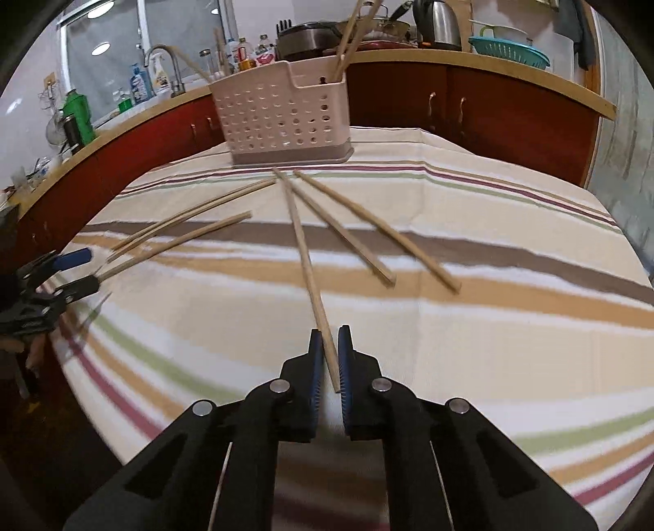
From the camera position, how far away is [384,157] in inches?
11.61

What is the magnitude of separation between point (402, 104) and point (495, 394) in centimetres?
70.8

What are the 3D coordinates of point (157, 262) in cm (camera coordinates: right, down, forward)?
(-16.9, -1.3, 20.7)

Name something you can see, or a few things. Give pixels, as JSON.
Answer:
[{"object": "teal colander", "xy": [508, 50]}]

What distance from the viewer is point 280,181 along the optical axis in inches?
10.99

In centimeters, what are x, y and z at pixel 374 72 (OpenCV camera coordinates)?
(13.3, -57.6, 53.1)

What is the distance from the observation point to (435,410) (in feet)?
0.214

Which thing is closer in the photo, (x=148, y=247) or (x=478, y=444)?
(x=478, y=444)

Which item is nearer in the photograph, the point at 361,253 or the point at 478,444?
the point at 478,444

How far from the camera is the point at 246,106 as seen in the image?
0.262 m

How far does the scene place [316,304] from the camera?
14.6 cm

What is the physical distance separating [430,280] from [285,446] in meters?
0.124

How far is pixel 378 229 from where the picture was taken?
190mm

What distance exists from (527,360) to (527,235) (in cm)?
12.4

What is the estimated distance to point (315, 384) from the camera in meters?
0.078

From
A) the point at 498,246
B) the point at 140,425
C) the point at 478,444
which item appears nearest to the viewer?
the point at 478,444

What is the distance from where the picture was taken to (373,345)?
125 millimetres

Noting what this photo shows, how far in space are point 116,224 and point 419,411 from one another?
47.3 cm
